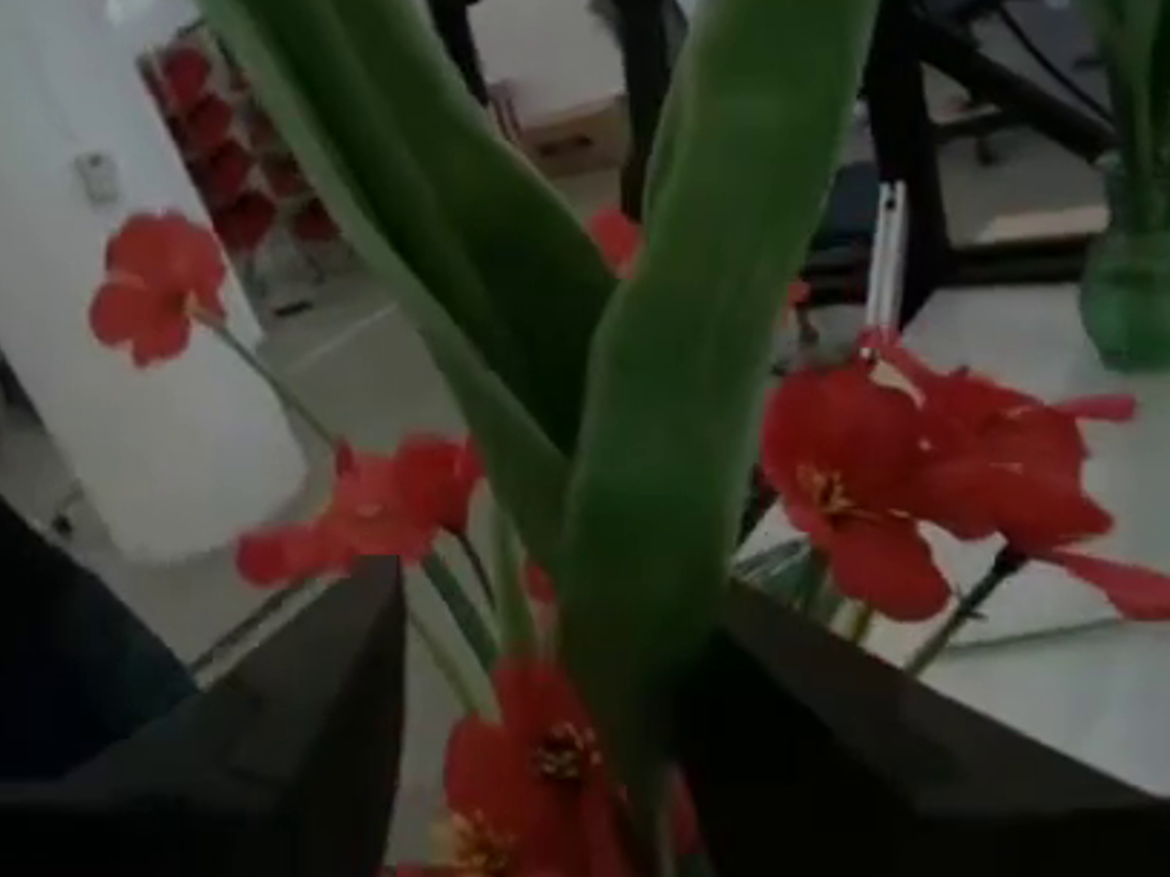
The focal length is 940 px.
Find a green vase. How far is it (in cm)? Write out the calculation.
Location: (1148, 271)
Edge pixels: (1137, 370), (1168, 171)
Size in pixels = √((1168 - 1137)² + (370 - 171)²) = 201 px
Physical size ≈ 12.3 cm
Depth = focal length × physical size / size in pixels = 940 × 12.3 / 201 = 57.5 cm
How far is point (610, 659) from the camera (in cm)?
8.5
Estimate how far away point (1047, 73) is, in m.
0.673
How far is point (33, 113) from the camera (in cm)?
242.5
